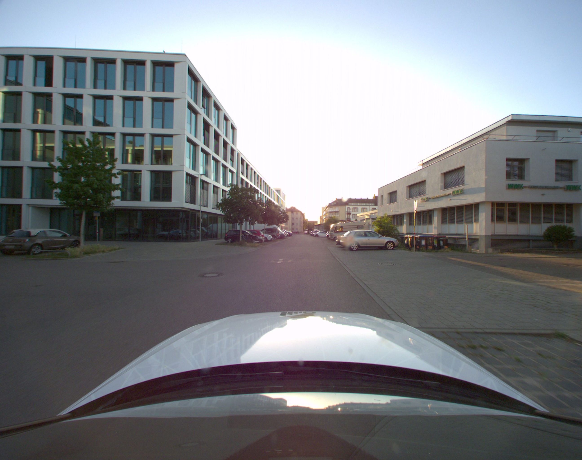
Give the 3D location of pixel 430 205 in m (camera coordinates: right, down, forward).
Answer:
(14.61, -2.43, 23.39)

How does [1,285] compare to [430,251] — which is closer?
[1,285]

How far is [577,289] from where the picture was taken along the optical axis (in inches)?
211

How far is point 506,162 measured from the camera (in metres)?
17.1

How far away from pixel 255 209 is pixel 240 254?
7.86 meters

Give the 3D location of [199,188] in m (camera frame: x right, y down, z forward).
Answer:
(-10.24, -4.22, 23.29)

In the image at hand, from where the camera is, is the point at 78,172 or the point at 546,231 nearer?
the point at 78,172

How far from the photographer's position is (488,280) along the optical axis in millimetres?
6376

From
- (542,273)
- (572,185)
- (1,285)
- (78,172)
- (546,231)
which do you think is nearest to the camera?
(1,285)

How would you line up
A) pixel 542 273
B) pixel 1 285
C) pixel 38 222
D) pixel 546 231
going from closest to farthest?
1. pixel 1 285
2. pixel 542 273
3. pixel 546 231
4. pixel 38 222

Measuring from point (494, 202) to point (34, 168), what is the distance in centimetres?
4090

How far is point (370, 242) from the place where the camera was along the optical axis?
15.2 m

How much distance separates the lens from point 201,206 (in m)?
23.6

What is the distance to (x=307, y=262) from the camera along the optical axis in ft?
33.1

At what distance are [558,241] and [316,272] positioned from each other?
23494 mm

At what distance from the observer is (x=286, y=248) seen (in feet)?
58.3

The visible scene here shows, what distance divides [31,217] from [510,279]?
111 ft

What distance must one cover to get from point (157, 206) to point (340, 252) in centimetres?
1728

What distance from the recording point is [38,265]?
9.47 meters

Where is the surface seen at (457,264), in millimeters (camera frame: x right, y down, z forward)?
(6908, 1491, 9289)

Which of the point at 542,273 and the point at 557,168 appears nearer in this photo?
the point at 542,273

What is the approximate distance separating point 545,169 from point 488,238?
6.88 metres

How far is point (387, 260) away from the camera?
1036cm
